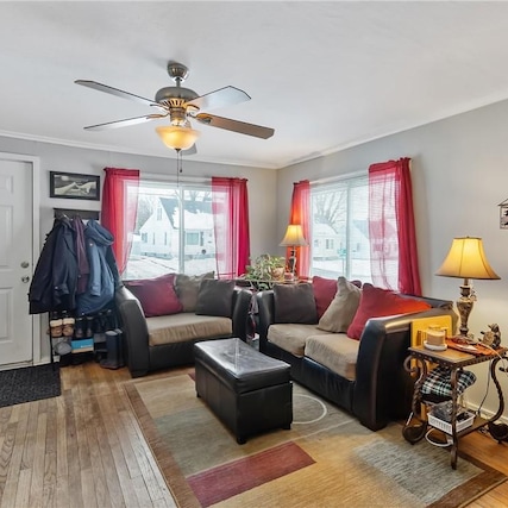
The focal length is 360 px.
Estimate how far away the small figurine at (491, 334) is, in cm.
229.3
